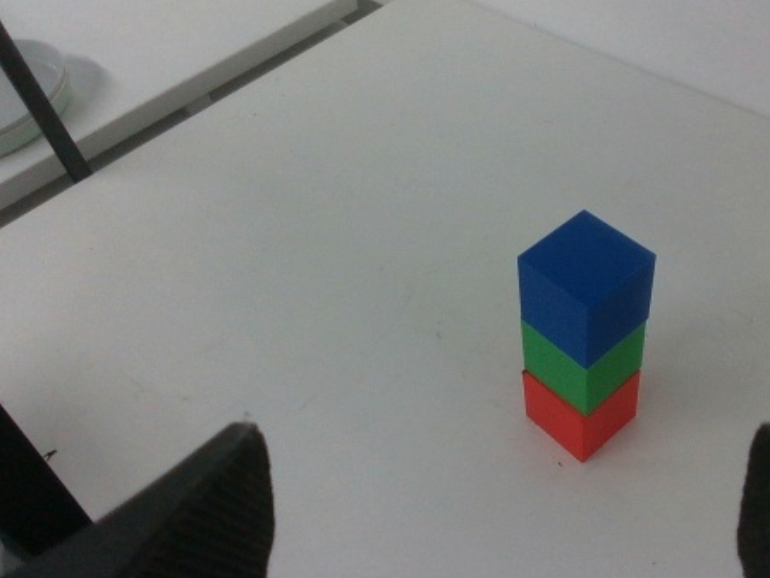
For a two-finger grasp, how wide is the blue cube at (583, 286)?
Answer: 7.1 centimeters.
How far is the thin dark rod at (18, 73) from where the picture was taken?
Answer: 63.8 centimeters.
